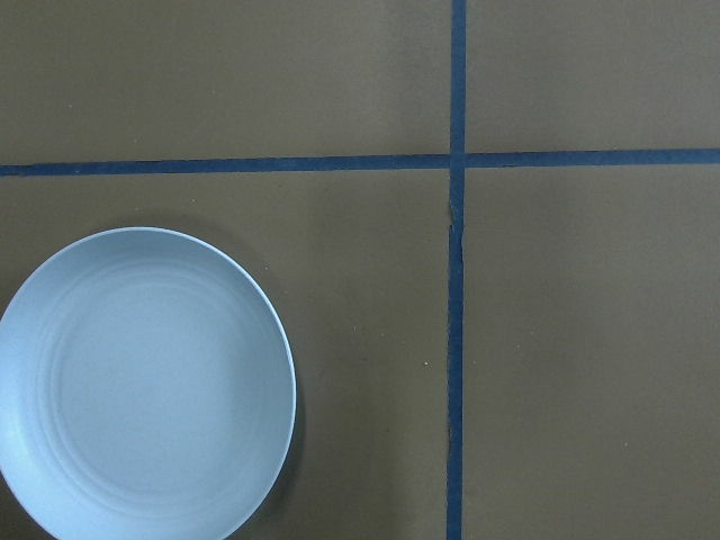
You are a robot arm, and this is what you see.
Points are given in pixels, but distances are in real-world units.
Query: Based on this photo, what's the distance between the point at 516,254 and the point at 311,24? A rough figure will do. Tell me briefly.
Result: Around 22 cm, point to point.
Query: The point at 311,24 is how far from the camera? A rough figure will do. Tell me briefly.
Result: About 38 cm from the camera.
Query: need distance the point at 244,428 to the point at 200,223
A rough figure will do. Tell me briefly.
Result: Best guess: 15 cm.
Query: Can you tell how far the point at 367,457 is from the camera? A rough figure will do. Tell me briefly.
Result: 36 cm from the camera.
